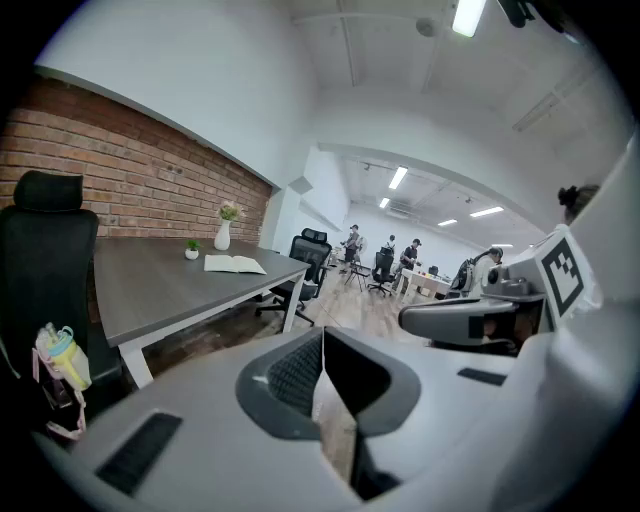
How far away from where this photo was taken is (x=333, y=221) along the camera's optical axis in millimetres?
4246

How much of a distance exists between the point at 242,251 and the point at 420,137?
2.144 m

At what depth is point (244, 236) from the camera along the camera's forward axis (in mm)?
1474

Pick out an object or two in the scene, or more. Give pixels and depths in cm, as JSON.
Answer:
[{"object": "book", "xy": [235, 265], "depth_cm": 67.2}]

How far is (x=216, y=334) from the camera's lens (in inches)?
39.96

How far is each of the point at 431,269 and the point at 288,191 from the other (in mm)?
5477

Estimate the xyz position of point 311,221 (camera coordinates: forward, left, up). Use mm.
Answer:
(3235, 196, 758)

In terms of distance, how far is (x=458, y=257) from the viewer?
4.434m

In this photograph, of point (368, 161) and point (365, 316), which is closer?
point (365, 316)

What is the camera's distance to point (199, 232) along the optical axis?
3.153 ft

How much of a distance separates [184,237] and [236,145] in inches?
30.09

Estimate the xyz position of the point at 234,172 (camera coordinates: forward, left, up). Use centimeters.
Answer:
(108.8, 73.4, 71.6)

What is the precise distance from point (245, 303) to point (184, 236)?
3.387 ft

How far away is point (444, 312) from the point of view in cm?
9.8

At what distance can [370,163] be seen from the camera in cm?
313.2

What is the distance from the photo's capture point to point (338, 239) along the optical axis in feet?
17.744

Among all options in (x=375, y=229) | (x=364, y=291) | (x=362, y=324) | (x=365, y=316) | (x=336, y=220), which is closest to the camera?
(x=362, y=324)

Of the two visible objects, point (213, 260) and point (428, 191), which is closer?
point (213, 260)
